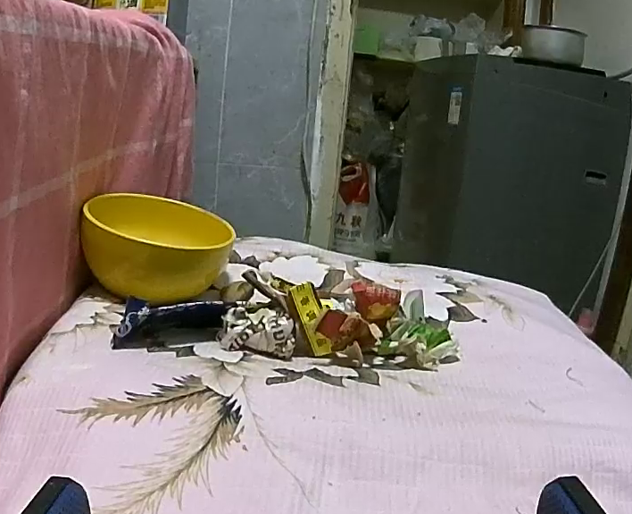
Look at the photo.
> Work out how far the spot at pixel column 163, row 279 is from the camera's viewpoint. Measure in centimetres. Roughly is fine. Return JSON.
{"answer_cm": 43}
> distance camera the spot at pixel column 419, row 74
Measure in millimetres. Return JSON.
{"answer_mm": 1623}
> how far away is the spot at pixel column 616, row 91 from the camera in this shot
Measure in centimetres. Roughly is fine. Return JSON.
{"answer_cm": 128}
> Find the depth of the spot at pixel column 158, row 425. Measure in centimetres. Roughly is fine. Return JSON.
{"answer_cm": 28}
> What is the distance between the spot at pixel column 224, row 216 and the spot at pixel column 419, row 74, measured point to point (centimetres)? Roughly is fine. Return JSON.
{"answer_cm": 98}
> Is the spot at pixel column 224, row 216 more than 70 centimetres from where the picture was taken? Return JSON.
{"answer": true}
